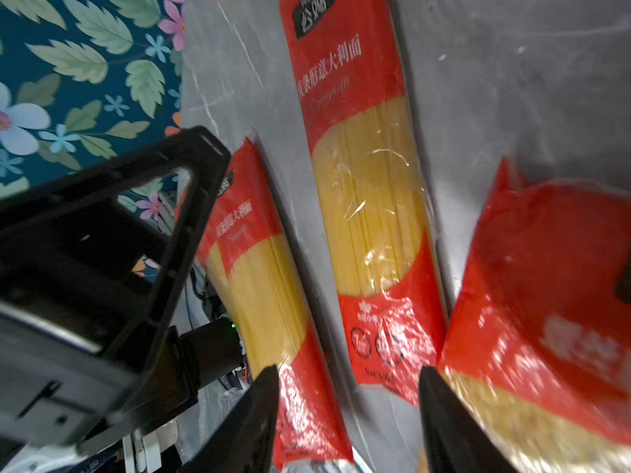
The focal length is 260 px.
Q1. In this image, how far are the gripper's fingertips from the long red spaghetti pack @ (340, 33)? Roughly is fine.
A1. ~7 in

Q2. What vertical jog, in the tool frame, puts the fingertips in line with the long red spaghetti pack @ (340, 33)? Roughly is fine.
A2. up by 5 in

